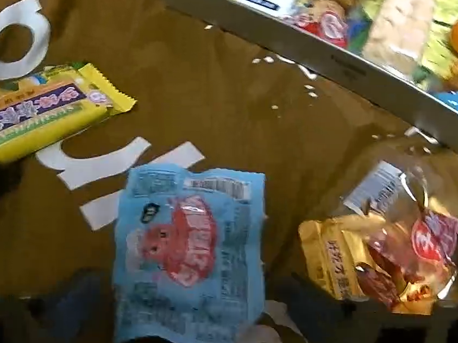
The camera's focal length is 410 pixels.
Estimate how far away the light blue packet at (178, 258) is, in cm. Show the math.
Physical size ≈ 5.3 cm
Opposite edges: (115, 256), (261, 262)
Size in pixels = √((261 - 115)² + (262 - 256)²) = 146 px
Depth = focal length × physical size / size in pixels = 410 × 5.3 / 146 = 14.9 cm
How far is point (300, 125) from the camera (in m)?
0.220
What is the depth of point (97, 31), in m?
0.261
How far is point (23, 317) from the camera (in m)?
0.080
